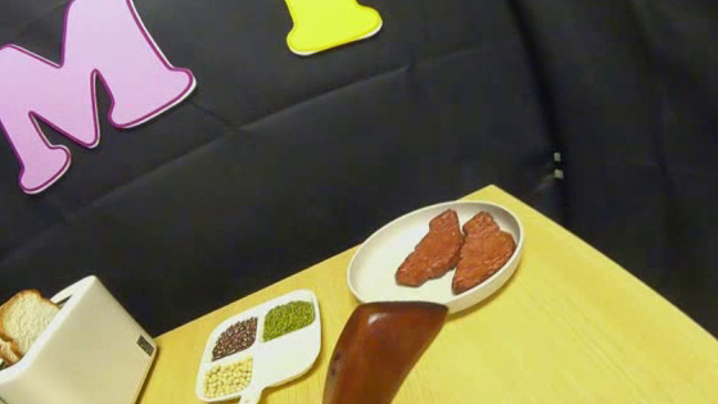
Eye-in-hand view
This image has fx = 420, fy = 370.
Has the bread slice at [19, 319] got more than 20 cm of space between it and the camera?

yep

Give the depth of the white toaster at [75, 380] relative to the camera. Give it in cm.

32.6 cm.

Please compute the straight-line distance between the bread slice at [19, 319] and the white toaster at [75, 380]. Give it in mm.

approx 104 mm

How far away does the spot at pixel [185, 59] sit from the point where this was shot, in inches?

It's about 21.8 in away.

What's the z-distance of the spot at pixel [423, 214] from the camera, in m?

About 0.504 m.

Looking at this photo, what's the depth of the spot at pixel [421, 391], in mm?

280 mm.

